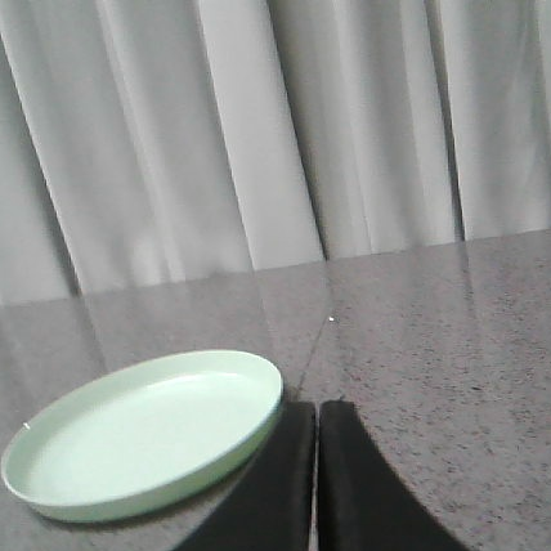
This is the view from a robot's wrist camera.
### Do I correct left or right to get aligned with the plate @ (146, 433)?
Left

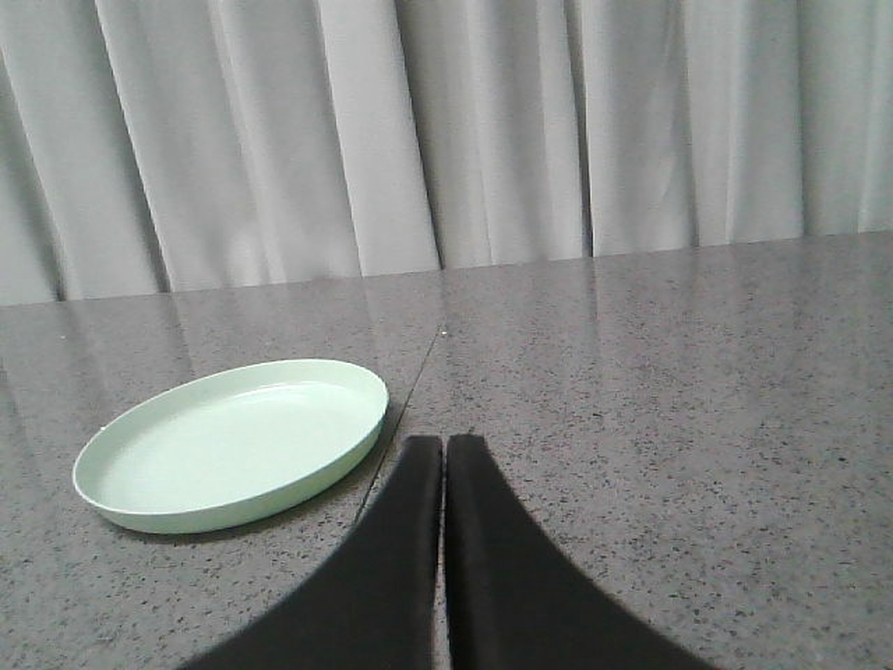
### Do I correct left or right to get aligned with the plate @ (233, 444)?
Left

